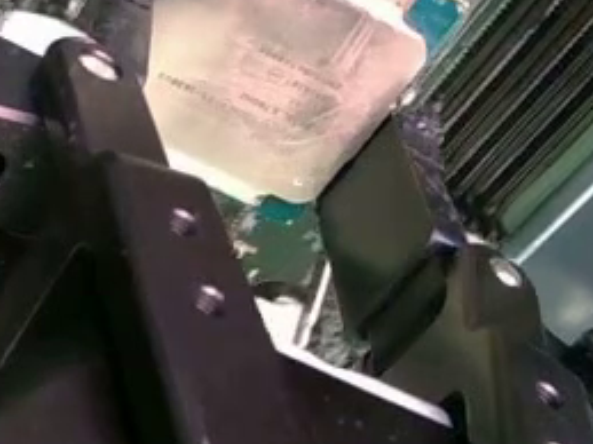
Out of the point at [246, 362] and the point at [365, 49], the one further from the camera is the point at [365, 49].
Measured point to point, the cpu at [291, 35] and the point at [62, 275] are 6.7 centimetres apart.
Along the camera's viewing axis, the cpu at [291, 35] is 13.9 centimetres out.
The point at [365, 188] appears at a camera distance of 15.0 centimetres.
